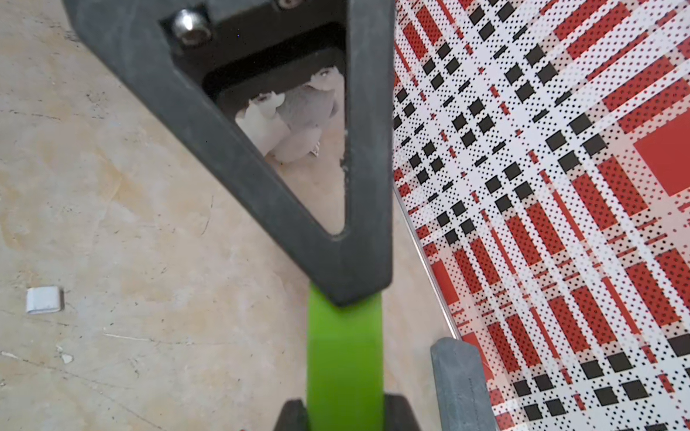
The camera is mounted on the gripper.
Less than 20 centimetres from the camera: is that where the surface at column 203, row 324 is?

no

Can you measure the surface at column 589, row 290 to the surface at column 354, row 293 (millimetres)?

About 515 millimetres.

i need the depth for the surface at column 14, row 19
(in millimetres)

Roughly 375 millimetres.

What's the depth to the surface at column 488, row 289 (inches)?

Close to 23.6 inches.

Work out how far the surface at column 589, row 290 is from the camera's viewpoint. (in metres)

0.499 metres, roughly.

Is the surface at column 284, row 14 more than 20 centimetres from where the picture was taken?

no

